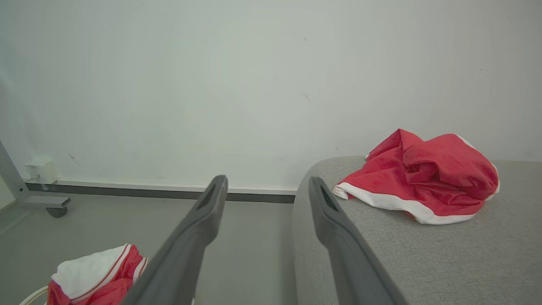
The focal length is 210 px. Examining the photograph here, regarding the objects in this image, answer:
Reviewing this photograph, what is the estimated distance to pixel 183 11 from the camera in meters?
0.561

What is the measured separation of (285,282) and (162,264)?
23.37 inches

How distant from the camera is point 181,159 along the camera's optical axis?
0.784 m

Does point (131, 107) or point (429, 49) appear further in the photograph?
point (131, 107)

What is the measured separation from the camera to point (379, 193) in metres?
0.318

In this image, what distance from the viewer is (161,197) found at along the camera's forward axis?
86.8 cm

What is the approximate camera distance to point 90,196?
865 mm

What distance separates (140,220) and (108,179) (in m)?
0.256

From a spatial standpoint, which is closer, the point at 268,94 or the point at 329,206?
the point at 329,206

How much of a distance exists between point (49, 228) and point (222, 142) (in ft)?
2.294

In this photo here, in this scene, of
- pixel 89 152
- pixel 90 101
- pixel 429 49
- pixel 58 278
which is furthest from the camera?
pixel 89 152

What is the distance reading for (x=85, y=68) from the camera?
637 millimetres

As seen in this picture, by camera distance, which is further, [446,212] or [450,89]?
[450,89]

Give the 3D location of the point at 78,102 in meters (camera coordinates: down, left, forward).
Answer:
(-0.227, 0.660, 0.689)

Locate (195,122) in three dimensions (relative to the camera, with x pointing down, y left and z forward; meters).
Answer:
(-0.157, 0.256, 0.714)

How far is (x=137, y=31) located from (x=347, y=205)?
732 mm

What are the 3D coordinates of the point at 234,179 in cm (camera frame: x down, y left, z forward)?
(4.7, 14.0, 82.2)

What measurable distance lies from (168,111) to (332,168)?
1.880ft

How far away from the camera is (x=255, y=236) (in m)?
0.716

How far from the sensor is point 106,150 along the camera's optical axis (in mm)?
776

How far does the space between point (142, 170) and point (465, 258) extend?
3.096ft

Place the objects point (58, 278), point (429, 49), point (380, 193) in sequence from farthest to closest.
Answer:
point (429, 49) > point (58, 278) > point (380, 193)

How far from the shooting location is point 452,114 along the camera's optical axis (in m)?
0.661
